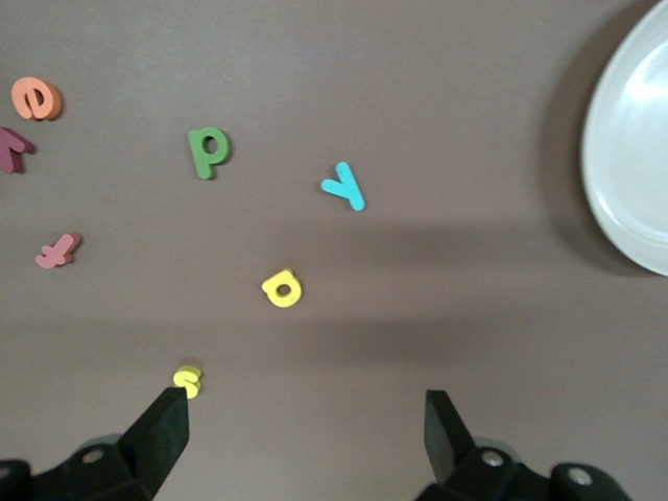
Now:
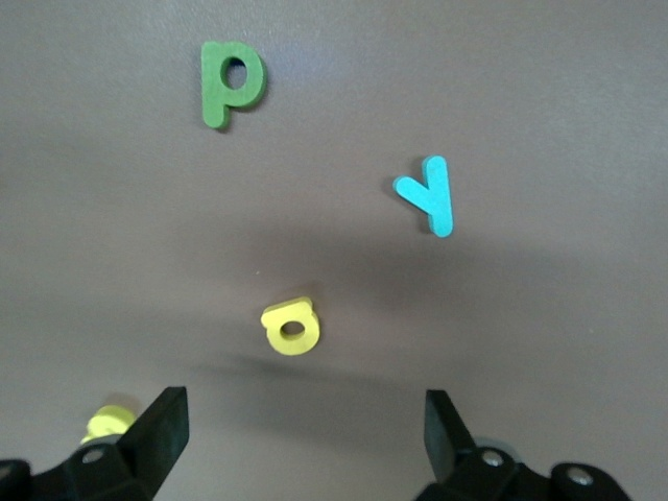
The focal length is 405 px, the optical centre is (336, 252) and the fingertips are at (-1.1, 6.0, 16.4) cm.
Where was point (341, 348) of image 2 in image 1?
[319, 296]
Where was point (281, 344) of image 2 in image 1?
[278, 301]
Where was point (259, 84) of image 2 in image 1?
[225, 147]
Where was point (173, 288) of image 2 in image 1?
[204, 281]
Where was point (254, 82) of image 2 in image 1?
[222, 147]
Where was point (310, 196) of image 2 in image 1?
[274, 205]
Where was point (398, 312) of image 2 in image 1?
[348, 266]
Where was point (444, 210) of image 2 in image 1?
[355, 194]
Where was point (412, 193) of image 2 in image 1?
[333, 188]
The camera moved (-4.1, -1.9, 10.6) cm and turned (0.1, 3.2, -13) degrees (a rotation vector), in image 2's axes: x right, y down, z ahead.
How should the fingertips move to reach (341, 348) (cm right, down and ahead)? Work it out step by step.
Same point in image 1: (319, 296)
Lens distortion: small
With the camera's turn undone = (319, 296) rotated by (-0.1, -3.2, 13) degrees = (287, 289)
Parallax in y = 289 - 348 = -59 px
Pixels from centre = 289 - 252 = 37 px
Depth = (focal length * move down - pixels from centre * move ahead) / parallax = (405 * (-1.9) - 37 * 10.6) / (-59) = (-769.5 - 392.2) / (-59) = -1161.7 / (-59) = 19.7 cm
Right of the camera = (x - centre x) * depth / focal length = (341 - 336) * 19.7 / 405 = 0.2 cm
Down from the camera = (y - centre y) * depth / focal length = (348 - 252) * 19.7 / 405 = 4.7 cm
From the fingertips = (right, down, depth) - fingertips = (0.2, 4.7, 19.7) - (-1.1, 6.0, 16.4) = (1.3, -1.3, 3.3) cm
Between the fingers? no
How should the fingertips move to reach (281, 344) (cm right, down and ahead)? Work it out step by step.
Same point in image 1: (278, 301)
Lens distortion: small
With the camera's turn undone = (278, 301) rotated by (-0.1, -3.2, 13) degrees = (245, 285)
Parallax in y = 285 - 344 = -59 px
Pixels from centre = 285 - 252 = 33 px
Depth = (focal length * move down - pixels from centre * move ahead) / parallax = (405 * (-1.9) - 33 * 10.6) / (-59) = (-769.5 - 349.8) / (-59) = -1119.3 / (-59) = 19.0 cm
Right of the camera = (x - centre x) * depth / focal length = (281 - 336) * 19.0 / 405 = -2.6 cm
Down from the camera = (y - centre y) * depth / focal length = (344 - 252) * 19.0 / 405 = 4.3 cm
From the fingertips = (right, down, depth) - fingertips = (-2.6, 4.3, 19.0) - (-1.1, 6.0, 16.4) = (-1.5, -1.7, 2.6) cm
Between the fingers? no
